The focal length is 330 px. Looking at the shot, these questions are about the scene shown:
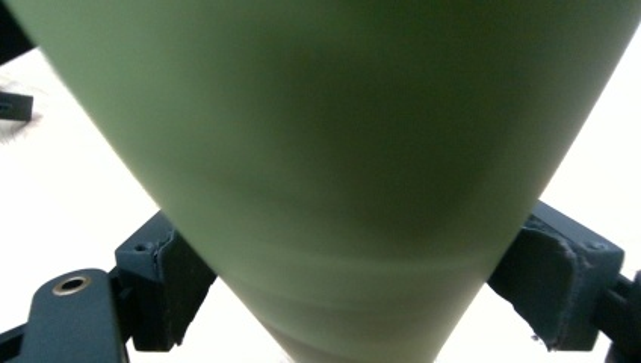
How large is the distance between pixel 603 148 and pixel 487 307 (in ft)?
0.43

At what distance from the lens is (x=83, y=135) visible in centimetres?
28.3

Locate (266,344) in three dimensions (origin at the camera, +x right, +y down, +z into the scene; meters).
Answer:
(-0.025, 0.077, 0.154)

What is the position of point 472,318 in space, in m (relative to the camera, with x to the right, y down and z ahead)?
(0.070, 0.063, 0.149)

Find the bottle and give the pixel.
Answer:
(325, 152)

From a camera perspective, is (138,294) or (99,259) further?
(99,259)

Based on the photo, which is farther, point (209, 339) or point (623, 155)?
point (623, 155)

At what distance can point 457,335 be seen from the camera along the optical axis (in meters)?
0.15

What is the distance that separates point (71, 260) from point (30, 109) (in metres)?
0.18

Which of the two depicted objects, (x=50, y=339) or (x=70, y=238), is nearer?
(x=50, y=339)

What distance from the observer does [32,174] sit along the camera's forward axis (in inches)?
10.19

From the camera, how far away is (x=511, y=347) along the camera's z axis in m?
0.14

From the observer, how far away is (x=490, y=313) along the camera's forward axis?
14.9 centimetres

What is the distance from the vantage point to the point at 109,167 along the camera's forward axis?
252 millimetres

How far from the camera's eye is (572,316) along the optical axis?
6.5 cm

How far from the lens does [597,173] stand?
0.613 feet

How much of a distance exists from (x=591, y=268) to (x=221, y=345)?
0.15 m

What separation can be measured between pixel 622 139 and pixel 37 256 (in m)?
0.37
